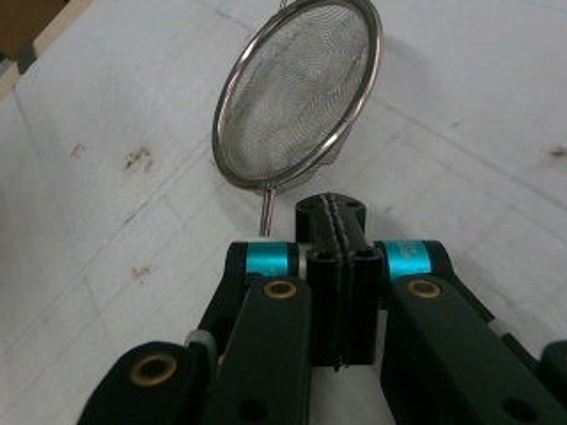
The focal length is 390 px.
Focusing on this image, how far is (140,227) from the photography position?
0.156 meters

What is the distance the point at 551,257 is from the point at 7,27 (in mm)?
1783

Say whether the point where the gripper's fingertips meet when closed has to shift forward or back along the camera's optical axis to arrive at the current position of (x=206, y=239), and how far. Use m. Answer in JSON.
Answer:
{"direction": "forward", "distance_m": 0.025}

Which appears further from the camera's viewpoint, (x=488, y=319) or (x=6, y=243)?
(x=6, y=243)

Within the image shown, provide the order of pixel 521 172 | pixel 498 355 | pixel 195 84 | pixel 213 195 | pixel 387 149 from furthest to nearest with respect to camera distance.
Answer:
pixel 195 84 > pixel 213 195 > pixel 387 149 > pixel 521 172 > pixel 498 355

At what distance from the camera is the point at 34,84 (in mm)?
265

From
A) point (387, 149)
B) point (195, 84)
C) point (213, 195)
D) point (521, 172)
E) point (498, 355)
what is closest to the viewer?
point (498, 355)

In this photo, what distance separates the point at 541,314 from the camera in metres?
0.084

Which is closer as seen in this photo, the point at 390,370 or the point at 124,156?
the point at 390,370

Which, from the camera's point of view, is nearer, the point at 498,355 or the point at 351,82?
the point at 498,355

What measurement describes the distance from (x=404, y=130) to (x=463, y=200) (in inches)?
1.17

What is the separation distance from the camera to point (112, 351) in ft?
0.445

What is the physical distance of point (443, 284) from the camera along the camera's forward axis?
0.070 meters

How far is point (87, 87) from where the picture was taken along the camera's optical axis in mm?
226

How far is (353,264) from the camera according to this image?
74 millimetres

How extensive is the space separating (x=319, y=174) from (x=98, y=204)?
10.8cm

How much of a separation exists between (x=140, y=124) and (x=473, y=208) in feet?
0.497

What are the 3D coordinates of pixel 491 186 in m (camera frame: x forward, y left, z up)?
(0.100, -0.054, 0.007)

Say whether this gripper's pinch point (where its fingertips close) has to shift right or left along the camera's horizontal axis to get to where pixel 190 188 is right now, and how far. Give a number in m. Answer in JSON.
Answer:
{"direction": "left", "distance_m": 0.046}

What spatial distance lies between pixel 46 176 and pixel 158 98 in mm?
77

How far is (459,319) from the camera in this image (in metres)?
0.060

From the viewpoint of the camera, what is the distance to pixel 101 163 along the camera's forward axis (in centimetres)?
18.7

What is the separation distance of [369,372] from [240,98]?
0.362 ft

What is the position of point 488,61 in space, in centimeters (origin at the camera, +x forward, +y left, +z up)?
(11.5, -6.2, 4.6)

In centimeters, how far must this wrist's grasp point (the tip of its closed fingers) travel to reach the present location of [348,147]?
3.2

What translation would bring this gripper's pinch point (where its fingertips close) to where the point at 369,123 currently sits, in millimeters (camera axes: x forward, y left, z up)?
(13, -18, 36)

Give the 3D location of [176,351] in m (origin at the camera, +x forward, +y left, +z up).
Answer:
(0.058, 0.016, -0.021)
